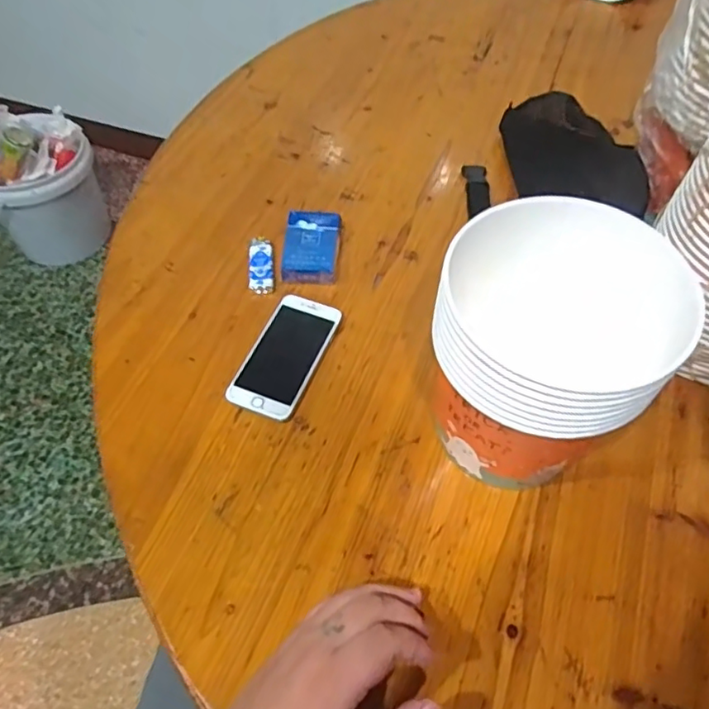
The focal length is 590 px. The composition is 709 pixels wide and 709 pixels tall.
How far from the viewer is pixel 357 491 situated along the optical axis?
498 millimetres

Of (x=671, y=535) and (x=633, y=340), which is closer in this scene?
(x=633, y=340)

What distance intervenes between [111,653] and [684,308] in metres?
1.14

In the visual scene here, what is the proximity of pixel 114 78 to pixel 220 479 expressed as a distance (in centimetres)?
150.3

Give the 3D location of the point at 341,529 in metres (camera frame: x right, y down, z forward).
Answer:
(-0.010, 0.142, 0.481)

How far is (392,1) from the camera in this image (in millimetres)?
975

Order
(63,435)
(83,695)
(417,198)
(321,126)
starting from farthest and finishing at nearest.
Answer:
1. (63,435)
2. (83,695)
3. (321,126)
4. (417,198)

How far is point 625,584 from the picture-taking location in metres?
0.46

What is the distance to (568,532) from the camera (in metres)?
0.48

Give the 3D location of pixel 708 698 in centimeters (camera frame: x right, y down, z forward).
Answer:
(25.0, 24.3, 41.7)

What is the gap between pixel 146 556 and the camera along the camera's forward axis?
462mm

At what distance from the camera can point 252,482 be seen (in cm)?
50.1

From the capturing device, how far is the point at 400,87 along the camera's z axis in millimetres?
831

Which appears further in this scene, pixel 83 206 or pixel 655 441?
pixel 83 206

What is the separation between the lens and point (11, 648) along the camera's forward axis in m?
1.10

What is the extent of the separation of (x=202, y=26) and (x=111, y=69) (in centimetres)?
27.1

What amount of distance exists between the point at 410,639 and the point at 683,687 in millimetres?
213

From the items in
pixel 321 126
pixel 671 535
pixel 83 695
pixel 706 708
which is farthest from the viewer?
pixel 83 695

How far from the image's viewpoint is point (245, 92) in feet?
2.62

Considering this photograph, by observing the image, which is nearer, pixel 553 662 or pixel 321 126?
pixel 553 662

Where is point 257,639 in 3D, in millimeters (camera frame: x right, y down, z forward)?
(-71, 209, 433)

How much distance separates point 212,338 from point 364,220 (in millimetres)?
227

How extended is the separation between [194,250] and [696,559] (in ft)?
1.83
